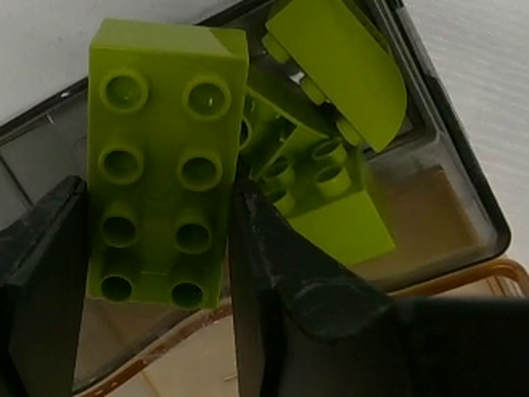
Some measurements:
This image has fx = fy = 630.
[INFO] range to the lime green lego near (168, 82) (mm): 121
